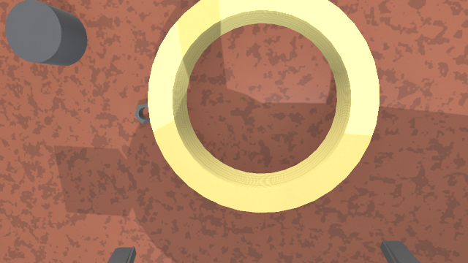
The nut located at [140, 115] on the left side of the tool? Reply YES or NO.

YES

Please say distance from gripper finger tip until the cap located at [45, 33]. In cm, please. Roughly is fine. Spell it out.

Fourteen centimetres

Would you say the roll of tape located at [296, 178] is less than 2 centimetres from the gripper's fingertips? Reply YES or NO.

NO

